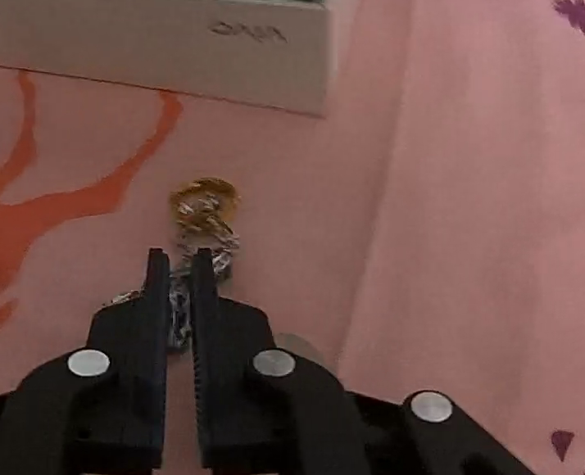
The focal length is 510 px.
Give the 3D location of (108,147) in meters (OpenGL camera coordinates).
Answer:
(-0.068, 0.033, -0.175)

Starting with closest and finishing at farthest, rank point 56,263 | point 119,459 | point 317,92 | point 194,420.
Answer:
point 119,459 → point 194,420 → point 56,263 → point 317,92

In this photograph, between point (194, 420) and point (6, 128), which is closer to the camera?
point (194, 420)

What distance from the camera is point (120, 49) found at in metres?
0.175

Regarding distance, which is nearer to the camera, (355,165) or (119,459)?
(119,459)

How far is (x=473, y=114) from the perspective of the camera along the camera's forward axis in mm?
178

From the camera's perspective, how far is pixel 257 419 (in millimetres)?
75

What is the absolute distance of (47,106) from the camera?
18.7cm

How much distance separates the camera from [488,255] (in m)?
0.148

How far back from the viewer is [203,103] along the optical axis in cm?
18.5

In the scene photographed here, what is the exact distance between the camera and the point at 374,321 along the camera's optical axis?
13.8 cm

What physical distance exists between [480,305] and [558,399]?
38 mm

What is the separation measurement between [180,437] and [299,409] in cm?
6.3

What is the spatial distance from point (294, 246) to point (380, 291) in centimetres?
2.9

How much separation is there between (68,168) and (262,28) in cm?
8.7

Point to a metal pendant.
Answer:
(180, 309)

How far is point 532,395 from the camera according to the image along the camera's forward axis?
12.4 cm

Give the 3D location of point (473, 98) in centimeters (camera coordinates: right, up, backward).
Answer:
(7.2, 5.0, -18.2)
